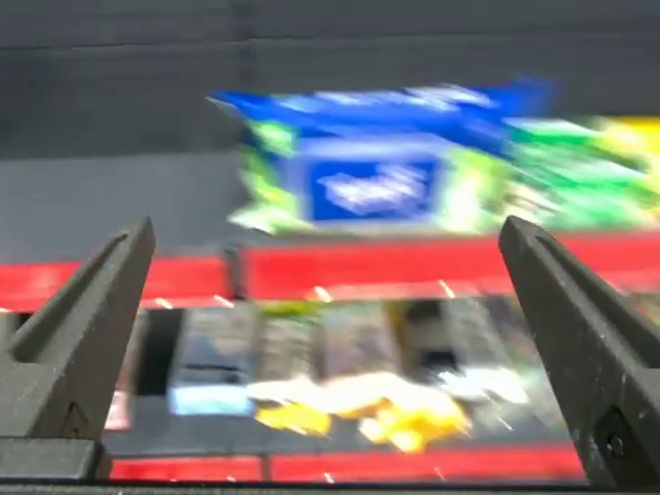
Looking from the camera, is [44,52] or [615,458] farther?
[44,52]

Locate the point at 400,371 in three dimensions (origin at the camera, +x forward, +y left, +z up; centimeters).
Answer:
(61.1, -9.3, -16.6)

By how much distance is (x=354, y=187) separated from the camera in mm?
257

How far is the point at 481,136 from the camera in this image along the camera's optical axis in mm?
243

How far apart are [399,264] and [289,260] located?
6.8 cm

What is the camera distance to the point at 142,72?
47.9cm

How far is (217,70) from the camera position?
1.585 ft

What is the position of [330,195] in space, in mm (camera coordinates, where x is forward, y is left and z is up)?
(261, 0, 29)

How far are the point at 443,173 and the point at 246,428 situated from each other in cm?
49.2

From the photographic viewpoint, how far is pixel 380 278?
0.941ft

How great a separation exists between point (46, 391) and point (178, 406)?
0.615 meters

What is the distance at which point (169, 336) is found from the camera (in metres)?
0.700

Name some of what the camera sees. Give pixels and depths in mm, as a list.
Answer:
- blue pack (381, 157): 245 mm

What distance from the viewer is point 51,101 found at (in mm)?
465

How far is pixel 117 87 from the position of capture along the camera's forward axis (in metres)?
0.485

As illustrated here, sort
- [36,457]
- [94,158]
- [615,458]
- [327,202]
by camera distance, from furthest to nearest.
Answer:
[94,158], [327,202], [615,458], [36,457]

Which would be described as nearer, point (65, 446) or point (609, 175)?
point (65, 446)

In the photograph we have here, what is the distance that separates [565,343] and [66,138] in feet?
1.503
